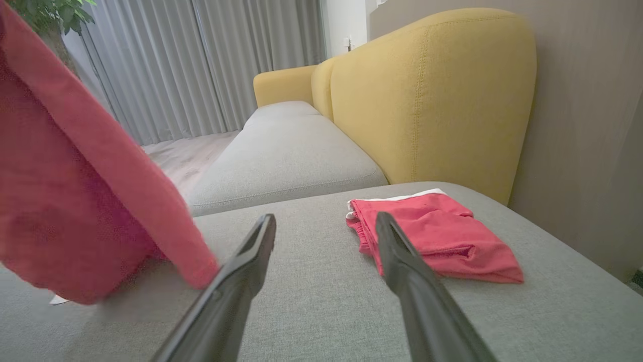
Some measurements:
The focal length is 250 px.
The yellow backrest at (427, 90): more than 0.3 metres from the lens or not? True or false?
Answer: True.
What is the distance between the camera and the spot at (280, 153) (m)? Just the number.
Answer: 0.79
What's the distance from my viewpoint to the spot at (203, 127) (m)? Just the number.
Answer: 3.55
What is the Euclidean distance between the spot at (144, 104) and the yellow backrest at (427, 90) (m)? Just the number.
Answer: 4.02
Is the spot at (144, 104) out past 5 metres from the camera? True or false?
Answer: False.
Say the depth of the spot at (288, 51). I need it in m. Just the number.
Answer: 3.29
